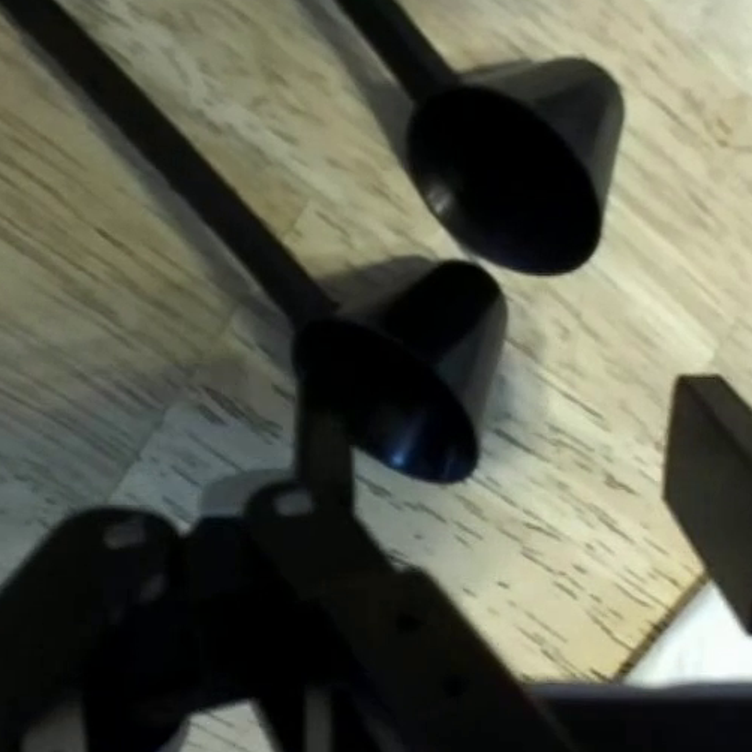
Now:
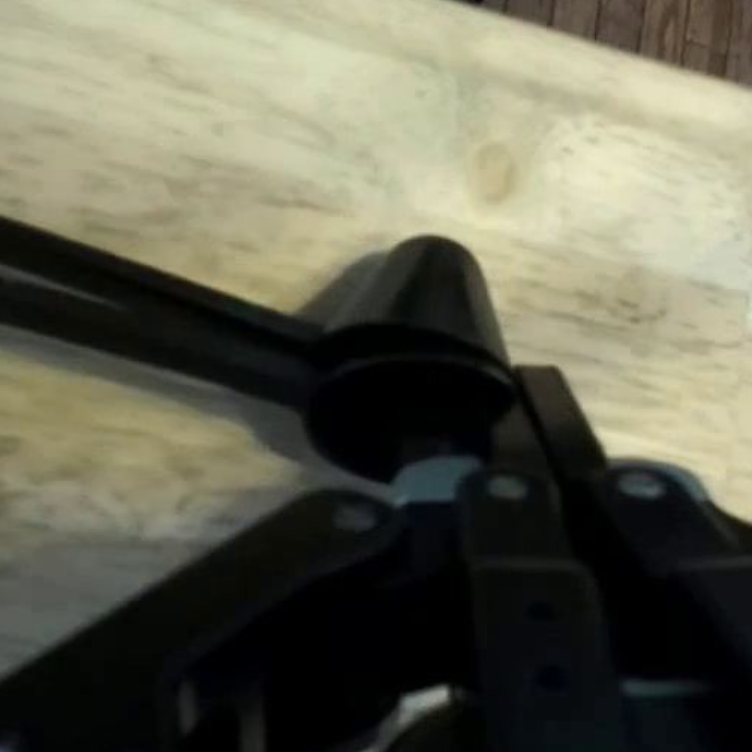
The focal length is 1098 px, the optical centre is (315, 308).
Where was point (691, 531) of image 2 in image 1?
on the gripper
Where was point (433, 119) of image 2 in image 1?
out of view
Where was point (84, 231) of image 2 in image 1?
out of view
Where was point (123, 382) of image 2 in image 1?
out of view
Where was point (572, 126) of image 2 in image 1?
out of view
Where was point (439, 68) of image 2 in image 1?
out of view
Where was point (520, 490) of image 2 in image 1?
on the gripper
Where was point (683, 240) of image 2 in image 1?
out of view
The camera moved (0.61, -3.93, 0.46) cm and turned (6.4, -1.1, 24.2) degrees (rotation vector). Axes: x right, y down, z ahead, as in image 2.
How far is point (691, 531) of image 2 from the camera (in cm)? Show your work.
Match in image 1: it moves with the camera, so can't triangulate
Depth by eye ≈ 11.8 cm
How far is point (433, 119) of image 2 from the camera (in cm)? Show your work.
Match in image 1: out of view, so can't triangulate
Depth by eye ≈ 19.6 cm
